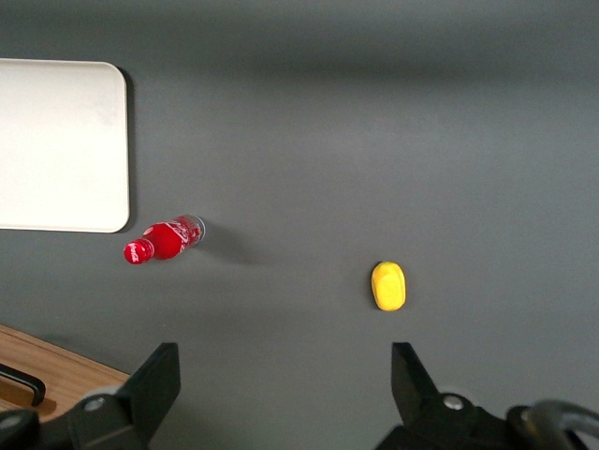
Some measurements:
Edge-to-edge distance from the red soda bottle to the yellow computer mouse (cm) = 27.2
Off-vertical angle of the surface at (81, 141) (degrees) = 90
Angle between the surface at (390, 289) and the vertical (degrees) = 87
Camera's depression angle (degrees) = 83
